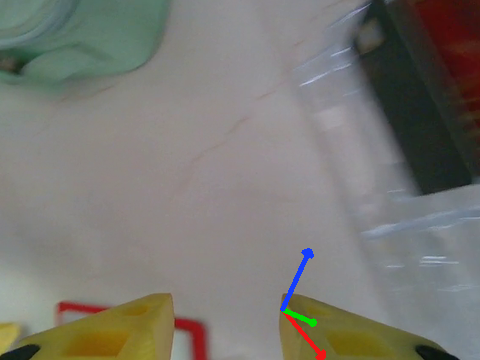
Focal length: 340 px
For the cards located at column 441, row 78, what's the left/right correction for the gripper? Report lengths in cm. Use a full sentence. Relative to the jaws, the side-to-side position of the cards located at column 441, row 78 is 8 cm to the right.
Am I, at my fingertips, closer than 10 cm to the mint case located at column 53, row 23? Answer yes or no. No.
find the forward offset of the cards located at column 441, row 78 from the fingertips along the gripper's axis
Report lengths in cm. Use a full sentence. For the fingertips to be even with the cards located at column 441, row 78, the arm must advance 6 cm.
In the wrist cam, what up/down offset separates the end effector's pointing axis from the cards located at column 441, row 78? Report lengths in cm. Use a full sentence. For the arm to point straight at the cards located at column 441, row 78, its up/down shift in the gripper's own frame is 5 cm up.
